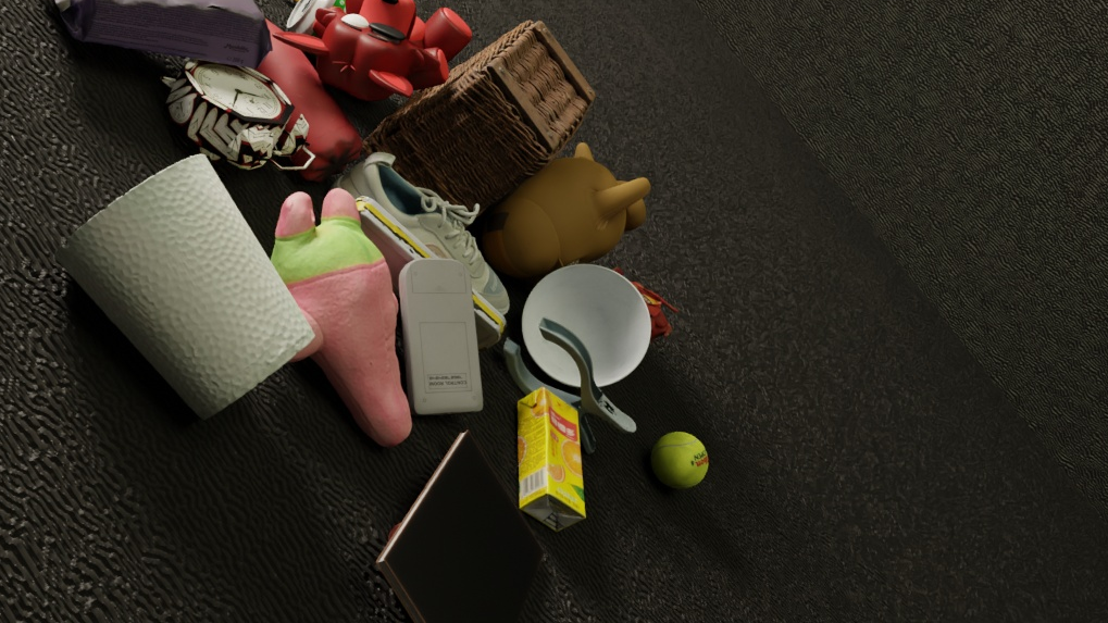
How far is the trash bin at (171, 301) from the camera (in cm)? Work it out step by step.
Edges: (122, 194), (260, 384)
Physical span ≈ 17.6 cm
Apparent span = √((260 - 122)² + (384 - 194)²) = 235 px
Focal length ≈ 1000 px
Depth = focal length × physical span / apparent span = 1000 × 17.6 / 235 = 74.9 cm
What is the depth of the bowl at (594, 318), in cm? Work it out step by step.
Edges: (521, 325), (651, 325)
Physical span ≈ 15.0 cm
Apparent span = 651 - 521 = 130 px
Depth = focal length × physical span / apparent span = 1000 × 15.0 / 130 = 115.4 cm
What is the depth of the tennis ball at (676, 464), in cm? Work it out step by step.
Edges: (649, 459), (709, 459)
Physical span ≈ 7.0 cm
Apparent span = 709 - 649 = 60 px
Depth = focal length × physical span / apparent span = 1000 × 7.0 / 60 = 116.7 cm
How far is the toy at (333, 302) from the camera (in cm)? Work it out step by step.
Edges: (330, 191), (388, 447)
Physical span ≈ 23.3 cm
Apparent span = √((388 - 330)² + (447 - 191)²) = 262 px
Depth = focal length × physical span / apparent span = 1000 × 23.3 / 262 = 88.9 cm
